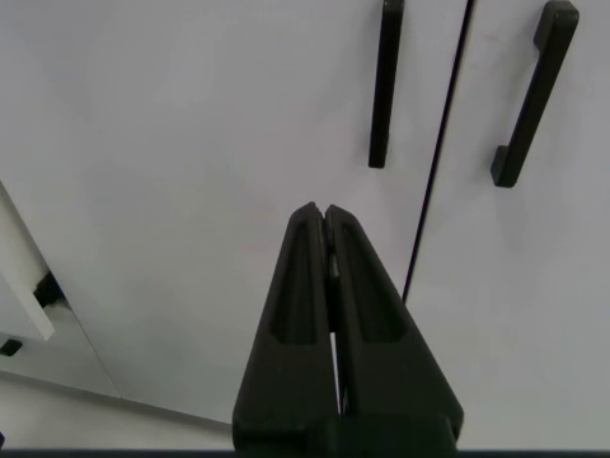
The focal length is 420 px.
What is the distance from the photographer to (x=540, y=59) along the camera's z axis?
0.20m

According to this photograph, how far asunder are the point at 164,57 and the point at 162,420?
0.62 meters

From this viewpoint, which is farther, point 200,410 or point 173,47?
point 200,410

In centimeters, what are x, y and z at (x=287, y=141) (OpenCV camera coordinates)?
(-1.2, -6.0, 28.5)

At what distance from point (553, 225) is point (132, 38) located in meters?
0.30

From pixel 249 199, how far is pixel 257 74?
0.329 ft

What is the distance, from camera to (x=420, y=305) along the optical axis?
0.35 m

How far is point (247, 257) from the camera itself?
369mm

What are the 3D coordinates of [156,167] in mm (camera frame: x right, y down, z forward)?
(-116, -48, 320)

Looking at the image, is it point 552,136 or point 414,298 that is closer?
point 552,136

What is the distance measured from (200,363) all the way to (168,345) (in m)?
0.05

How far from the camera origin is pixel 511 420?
1.423ft

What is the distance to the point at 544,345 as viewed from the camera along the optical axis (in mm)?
353

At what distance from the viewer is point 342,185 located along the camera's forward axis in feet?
0.98

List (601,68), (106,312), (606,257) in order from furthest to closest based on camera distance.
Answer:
(106,312)
(606,257)
(601,68)

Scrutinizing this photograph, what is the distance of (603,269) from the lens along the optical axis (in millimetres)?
293

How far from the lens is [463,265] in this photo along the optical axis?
1.041ft
